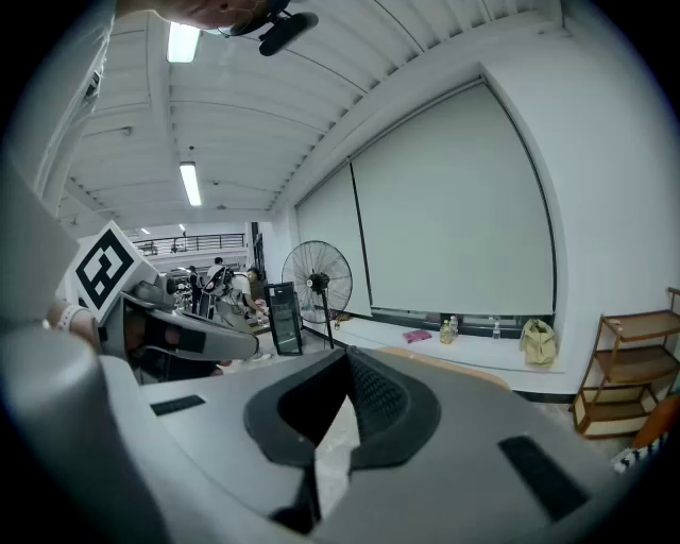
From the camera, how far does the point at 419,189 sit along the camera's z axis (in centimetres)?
126.5

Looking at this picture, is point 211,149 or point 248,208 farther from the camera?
point 248,208

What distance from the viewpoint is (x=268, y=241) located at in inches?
161.92

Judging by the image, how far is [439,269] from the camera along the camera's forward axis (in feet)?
3.994

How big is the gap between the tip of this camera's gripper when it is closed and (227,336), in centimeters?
10.2

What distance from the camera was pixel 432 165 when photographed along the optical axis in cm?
113.0

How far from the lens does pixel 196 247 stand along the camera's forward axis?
4.935m

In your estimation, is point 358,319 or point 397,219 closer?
point 397,219

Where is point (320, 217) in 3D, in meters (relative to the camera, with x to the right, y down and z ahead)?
(-0.355, -0.841, 2.483)

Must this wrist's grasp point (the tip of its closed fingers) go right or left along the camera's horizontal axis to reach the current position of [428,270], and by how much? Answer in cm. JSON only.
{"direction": "right", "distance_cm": 74.9}

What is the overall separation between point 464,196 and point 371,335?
5.078ft

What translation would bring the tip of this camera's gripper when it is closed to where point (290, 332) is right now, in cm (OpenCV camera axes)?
(-70.2, 79.5, 195.3)

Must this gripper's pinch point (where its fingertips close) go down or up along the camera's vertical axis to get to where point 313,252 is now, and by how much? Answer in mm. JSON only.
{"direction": "up", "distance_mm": 215}

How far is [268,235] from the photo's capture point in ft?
13.286

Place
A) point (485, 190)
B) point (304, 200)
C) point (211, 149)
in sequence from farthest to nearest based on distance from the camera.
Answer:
1. point (304, 200)
2. point (211, 149)
3. point (485, 190)

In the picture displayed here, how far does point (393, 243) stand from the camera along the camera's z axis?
1544mm

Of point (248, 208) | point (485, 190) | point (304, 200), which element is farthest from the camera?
point (248, 208)

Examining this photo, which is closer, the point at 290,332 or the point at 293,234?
the point at 290,332

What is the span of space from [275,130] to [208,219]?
100.40 inches

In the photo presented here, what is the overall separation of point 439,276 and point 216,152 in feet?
9.542

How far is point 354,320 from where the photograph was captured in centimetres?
215.9

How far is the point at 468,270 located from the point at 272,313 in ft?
7.203

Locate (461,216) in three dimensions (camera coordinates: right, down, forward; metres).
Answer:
(0.908, -0.411, 1.033)

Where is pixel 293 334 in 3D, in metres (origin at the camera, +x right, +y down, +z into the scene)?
(-0.668, 0.880, 2.067)

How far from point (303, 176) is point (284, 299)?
1.899 meters

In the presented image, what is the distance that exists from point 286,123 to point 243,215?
2530 mm

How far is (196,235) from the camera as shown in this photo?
4920 mm
